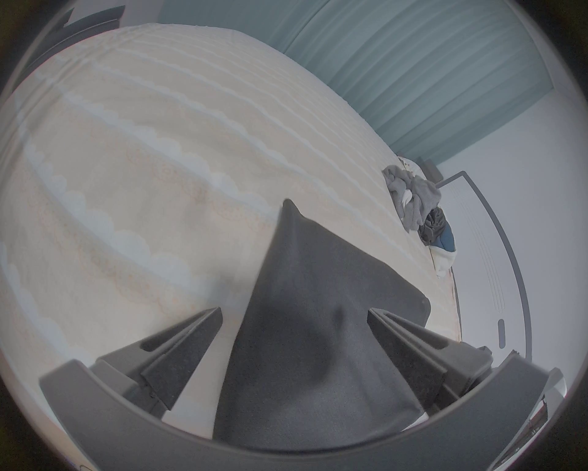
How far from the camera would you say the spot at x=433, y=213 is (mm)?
I'd estimate 435 mm.

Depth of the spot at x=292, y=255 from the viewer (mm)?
I'd estimate 125 mm.

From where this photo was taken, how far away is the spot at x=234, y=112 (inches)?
I'd say 6.2 in.

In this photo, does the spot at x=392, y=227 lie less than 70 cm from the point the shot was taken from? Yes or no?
Yes.

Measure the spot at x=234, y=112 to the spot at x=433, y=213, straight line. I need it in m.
About 0.624 m apart.

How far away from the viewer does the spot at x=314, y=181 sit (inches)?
I'd estimate 7.5 in.

